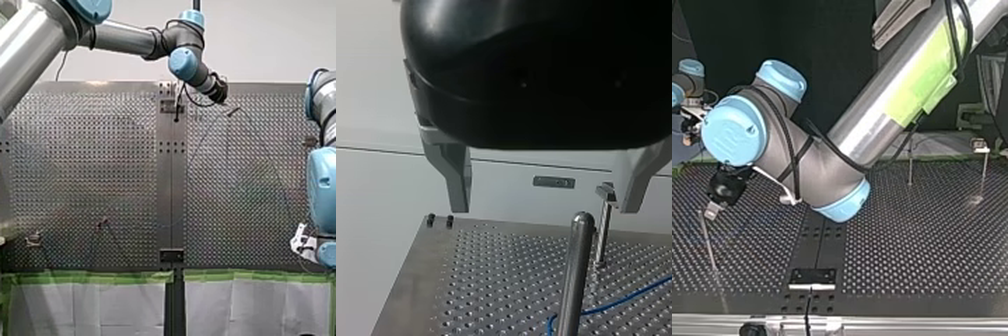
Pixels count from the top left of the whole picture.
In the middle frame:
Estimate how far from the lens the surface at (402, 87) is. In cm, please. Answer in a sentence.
From the viewpoint of this photo, the surface at (402, 87) is 113.2cm away.
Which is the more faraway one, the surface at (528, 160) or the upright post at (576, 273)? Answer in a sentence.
Of the surface at (528, 160) and the upright post at (576, 273), the more distant from the viewpoint is the surface at (528, 160).
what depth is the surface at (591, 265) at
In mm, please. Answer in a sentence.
The surface at (591, 265) has a depth from the camera of 562mm.
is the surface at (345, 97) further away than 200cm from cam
nope
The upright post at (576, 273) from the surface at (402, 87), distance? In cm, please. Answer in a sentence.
distance from the upright post at (576, 273) to the surface at (402, 87) is roughly 100.1cm
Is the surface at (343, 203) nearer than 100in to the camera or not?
yep
